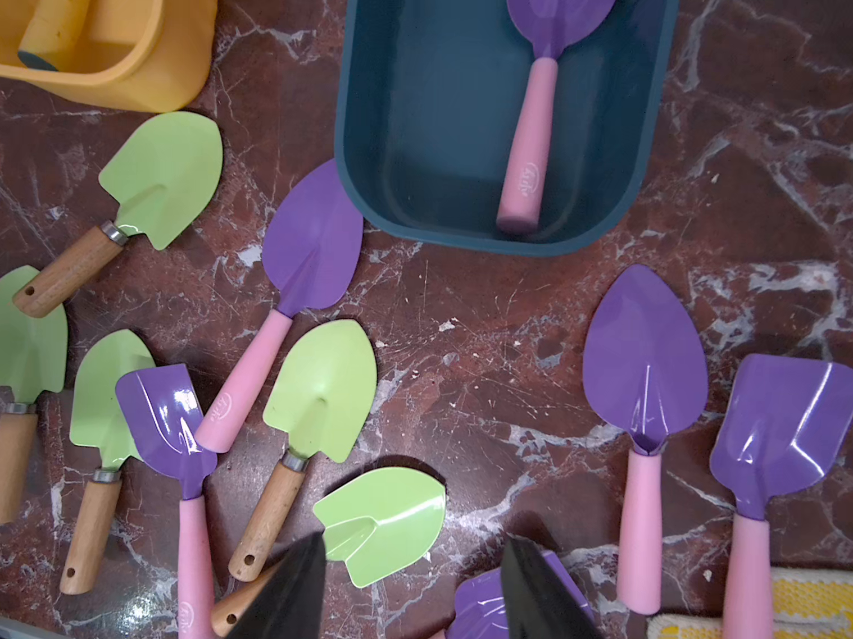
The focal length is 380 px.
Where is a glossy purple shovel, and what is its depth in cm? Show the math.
Pixel: (155, 394)
Edges: (152, 368), (212, 607)
Size in pixels = sqrt((212 - 152)**2 + (607 - 368)**2) = 246 px
Actual size ~ 17.7 cm
Distance = focal length * actual size / size in pixels = 380 * 17.7 / 246 = 27.3 cm
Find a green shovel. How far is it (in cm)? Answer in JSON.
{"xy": [118, 354], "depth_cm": 30.6}
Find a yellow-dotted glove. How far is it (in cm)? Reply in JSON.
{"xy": [852, 621], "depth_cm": 24.9}
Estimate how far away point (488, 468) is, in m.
0.279
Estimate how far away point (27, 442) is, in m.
0.312
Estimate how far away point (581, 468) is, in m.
0.271
